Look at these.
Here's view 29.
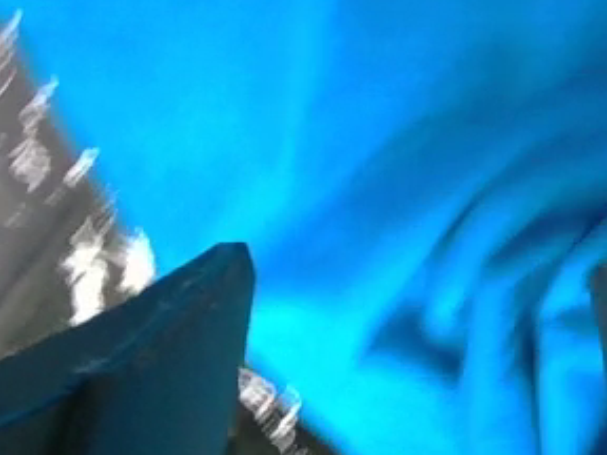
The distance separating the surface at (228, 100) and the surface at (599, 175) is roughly seven centimetres.
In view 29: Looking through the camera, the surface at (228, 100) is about seventeen centimetres away.
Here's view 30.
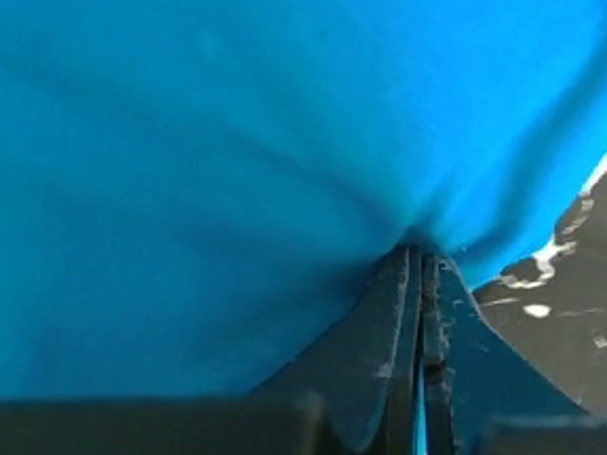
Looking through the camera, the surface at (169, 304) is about fourteen centimetres away.
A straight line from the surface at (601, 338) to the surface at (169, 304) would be eleven centimetres long.
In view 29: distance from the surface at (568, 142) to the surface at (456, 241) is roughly four centimetres
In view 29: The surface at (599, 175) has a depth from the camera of fourteen centimetres.
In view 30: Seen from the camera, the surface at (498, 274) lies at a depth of seventeen centimetres.
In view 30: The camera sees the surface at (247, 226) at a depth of fourteen centimetres.
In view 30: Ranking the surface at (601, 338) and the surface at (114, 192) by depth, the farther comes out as the surface at (601, 338).
